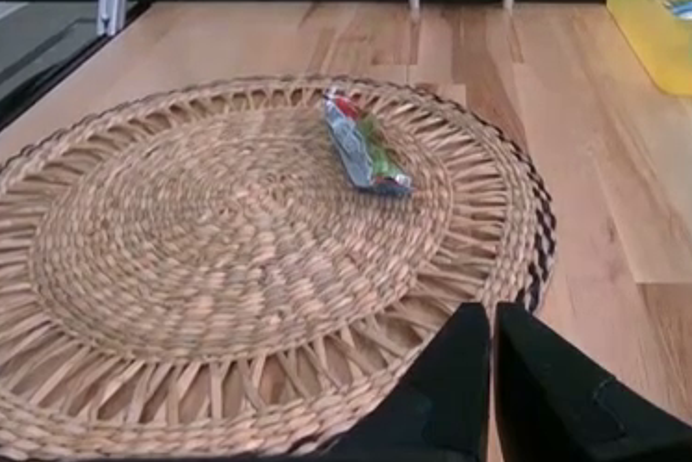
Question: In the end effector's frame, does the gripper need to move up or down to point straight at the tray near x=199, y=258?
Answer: Shift down.

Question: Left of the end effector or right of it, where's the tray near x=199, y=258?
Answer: Going by the photo, left.

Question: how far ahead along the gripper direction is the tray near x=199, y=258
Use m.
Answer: I'd say 0.210 m.

